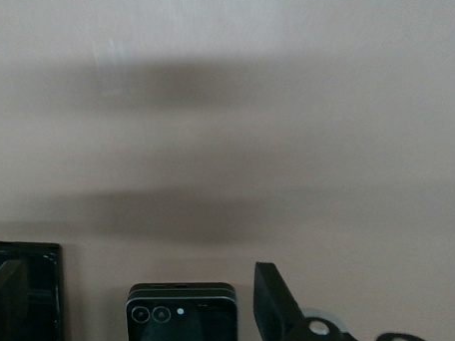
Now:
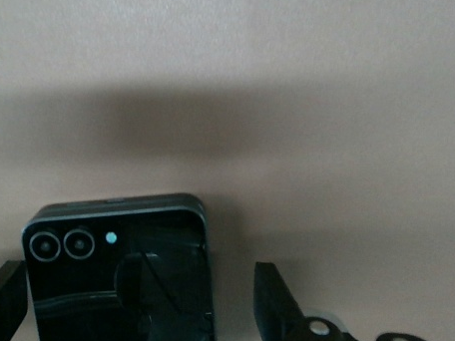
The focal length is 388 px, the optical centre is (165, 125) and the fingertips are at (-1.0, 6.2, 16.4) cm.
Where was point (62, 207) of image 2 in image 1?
[147, 286]
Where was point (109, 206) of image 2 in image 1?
[179, 290]
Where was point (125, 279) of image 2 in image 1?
[187, 338]
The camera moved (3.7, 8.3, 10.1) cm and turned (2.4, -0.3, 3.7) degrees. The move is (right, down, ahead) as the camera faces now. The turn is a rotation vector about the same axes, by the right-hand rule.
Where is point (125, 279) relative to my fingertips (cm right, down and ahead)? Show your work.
Same point in image 1: (187, 338)
Lens distortion: small
Corrected for the turn = (187, 338) rotated by (-2.4, 0.3, -3.7) degrees = (204, 358)
Parallax in x = 204 − 125 = 79 px
Pixels from centre = 204 − 165 = 39 px
Depth = (focal length × move right − pixels from centre × move ahead) / parallax = (388 × 3.7 − 39 × 10.1) / 79 = (1435.6 − 393.9) / 79 = 1041.7 / 79 = 13.2 cm
Right of the camera = (x − centre x) × depth / focal length = (125 − 165) × 13.2 / 388 = -1.4 cm
Down from the camera = (y − centre y) × depth / focal length = (279 − 125) × 13.2 / 388 = 5.2 cm
From the fingertips = (right, down, depth) − fingertips = (-1.4, 5.2, 13.2) − (-1.0, 6.2, 16.4) = (-0.4, -1.0, -3.2) cm
Between the fingers? maybe
